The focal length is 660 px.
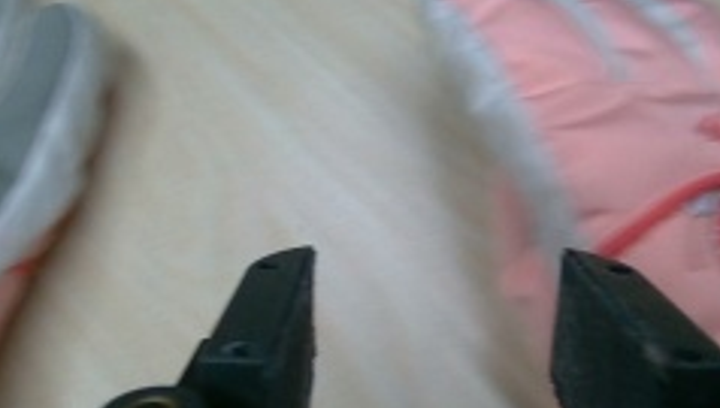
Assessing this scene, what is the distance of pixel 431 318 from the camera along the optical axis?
0.554ft

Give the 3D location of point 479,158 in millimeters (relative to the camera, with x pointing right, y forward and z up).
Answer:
(35, 194, 13)

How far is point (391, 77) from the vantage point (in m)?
0.212

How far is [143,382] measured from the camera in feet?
0.542

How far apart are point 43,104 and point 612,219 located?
0.499ft

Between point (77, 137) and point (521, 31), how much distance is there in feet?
0.406

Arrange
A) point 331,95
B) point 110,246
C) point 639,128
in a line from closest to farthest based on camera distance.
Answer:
point 639,128 < point 110,246 < point 331,95

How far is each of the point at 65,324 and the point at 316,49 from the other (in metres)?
0.115

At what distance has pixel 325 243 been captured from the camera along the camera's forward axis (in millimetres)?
183

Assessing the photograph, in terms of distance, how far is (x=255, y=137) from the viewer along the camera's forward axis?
0.204 metres

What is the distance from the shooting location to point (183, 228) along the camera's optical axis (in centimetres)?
18.8

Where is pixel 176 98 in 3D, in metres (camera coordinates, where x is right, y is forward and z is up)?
(-0.058, 0.214, 0.034)

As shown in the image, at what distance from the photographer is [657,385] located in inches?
2.62

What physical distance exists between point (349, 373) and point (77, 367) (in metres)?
0.071

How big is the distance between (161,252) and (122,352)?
0.098ft

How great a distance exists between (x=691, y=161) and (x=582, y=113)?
2.4cm

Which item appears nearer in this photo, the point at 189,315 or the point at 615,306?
the point at 615,306

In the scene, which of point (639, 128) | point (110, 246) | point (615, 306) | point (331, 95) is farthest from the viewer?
point (331, 95)

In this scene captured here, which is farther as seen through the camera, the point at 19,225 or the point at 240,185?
the point at 240,185

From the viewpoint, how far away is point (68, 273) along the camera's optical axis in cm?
18.3

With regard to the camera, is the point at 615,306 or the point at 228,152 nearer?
the point at 615,306

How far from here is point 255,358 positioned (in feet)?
0.229

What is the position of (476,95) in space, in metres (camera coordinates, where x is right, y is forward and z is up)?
(0.027, 0.153, 0.025)
